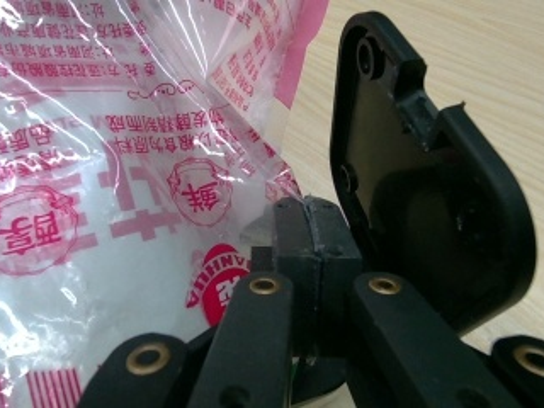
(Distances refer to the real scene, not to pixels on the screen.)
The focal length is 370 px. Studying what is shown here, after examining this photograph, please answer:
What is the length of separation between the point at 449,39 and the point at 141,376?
0.355 meters

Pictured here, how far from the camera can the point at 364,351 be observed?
0.224ft

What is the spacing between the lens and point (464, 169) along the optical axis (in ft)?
0.207

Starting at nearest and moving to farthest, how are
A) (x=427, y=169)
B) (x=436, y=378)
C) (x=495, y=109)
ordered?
(x=436, y=378)
(x=427, y=169)
(x=495, y=109)

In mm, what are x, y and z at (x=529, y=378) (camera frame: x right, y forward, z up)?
(36, 52, -24)

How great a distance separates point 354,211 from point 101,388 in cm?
9.0

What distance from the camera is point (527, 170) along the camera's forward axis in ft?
0.789

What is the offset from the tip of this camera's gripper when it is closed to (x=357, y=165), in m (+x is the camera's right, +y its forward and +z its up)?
(0.020, 0.008, 0.019)

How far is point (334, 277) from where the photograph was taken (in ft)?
0.262

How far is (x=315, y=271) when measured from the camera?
0.266 ft

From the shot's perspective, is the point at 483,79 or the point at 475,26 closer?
the point at 483,79

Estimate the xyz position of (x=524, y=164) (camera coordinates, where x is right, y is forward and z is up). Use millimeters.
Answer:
(167, 243, 26)

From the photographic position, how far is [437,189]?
0.244ft

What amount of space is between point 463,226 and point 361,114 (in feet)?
0.155

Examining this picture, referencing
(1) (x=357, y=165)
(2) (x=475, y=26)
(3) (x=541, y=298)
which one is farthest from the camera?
(2) (x=475, y=26)

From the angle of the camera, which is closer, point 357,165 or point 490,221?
point 490,221

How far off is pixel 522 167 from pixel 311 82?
166mm

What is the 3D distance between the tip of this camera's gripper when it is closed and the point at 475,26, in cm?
31.5

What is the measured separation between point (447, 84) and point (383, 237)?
0.246 metres

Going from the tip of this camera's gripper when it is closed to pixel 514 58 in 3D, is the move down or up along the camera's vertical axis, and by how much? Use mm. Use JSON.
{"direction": "up", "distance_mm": 123}

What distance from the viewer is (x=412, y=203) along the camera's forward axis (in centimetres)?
8.8

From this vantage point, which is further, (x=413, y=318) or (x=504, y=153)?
(x=504, y=153)

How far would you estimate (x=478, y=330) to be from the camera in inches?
7.67

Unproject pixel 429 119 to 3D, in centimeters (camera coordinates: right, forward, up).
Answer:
(3.0, 7.1, 1.6)

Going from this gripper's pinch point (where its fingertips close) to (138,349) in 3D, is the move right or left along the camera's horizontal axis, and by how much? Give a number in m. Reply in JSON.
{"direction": "left", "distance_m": 0.029}

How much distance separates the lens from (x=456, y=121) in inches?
2.42

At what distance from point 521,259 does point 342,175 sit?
7.7 centimetres
